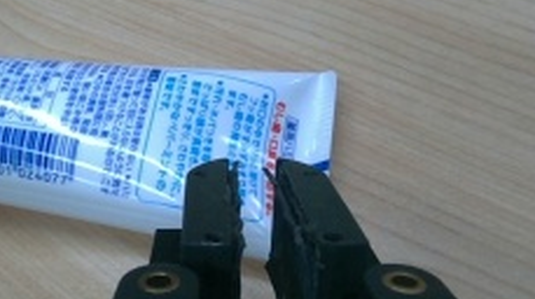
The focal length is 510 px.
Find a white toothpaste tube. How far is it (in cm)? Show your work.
Position in the image: (64, 138)
Edge pixels: (48, 211), (56, 62)
Size in pixels = √((56 - 48)² + (211 - 62)²) = 149 px
Physical size ≈ 4.1 cm
Depth = focal length × physical size / size in pixels = 510 × 4.1 / 149 = 14.0 cm
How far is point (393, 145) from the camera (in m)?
0.146
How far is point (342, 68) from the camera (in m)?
0.161
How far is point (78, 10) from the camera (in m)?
0.191
